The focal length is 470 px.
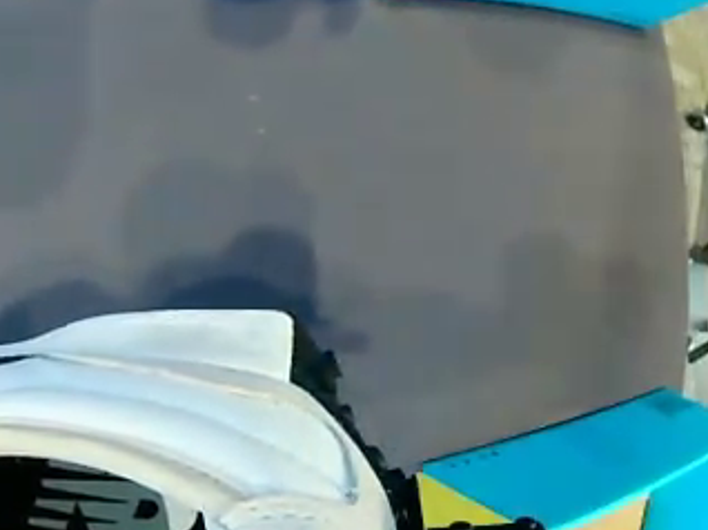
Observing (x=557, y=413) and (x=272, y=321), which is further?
(x=557, y=413)

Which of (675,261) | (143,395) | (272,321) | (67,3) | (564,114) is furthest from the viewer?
(675,261)

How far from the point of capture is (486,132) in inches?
14.65

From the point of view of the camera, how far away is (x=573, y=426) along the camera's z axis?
15.89 inches

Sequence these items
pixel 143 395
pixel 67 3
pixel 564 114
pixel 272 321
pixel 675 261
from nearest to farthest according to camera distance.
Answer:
pixel 143 395
pixel 272 321
pixel 67 3
pixel 564 114
pixel 675 261

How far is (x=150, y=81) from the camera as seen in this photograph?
1.050 ft

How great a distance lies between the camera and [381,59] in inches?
13.82

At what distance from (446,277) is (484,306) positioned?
44 mm

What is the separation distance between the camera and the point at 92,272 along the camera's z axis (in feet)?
1.065

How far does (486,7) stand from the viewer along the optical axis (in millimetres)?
362

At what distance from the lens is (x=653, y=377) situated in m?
0.434

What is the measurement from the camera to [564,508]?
279 mm

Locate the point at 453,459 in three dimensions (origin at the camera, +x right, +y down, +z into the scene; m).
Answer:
(0.087, 0.173, 0.386)

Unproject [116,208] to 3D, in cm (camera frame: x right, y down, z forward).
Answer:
(-18.1, -4.6, 32.5)

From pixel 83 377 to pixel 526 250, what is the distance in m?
0.366

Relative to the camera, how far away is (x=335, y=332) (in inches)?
14.30

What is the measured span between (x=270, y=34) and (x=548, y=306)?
33.1 centimetres

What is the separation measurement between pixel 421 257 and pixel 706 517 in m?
0.427

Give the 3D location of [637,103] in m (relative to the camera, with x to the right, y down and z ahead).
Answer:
(0.287, -0.174, 0.400)

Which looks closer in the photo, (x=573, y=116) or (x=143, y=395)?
(x=143, y=395)

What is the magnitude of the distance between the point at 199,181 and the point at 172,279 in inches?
2.99

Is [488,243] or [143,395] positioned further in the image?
[488,243]

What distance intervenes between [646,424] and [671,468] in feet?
0.290
